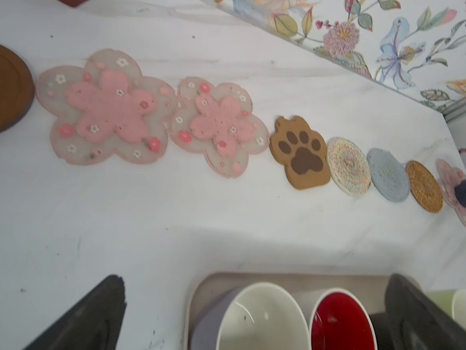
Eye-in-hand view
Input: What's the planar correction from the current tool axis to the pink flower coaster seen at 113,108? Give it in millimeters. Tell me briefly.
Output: Shift 170mm left and 30mm down.
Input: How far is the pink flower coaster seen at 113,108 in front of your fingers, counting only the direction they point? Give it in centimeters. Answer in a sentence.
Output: The fingertips would draw even with the pink flower coaster seen at 113,108 after a forward move of 25.1cm.
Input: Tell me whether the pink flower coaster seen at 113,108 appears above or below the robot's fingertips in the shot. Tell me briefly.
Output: The pink flower coaster seen at 113,108 appears above the robot's fingertips in the shot.
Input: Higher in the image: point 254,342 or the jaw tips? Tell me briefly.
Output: The jaw tips are higher in the image.
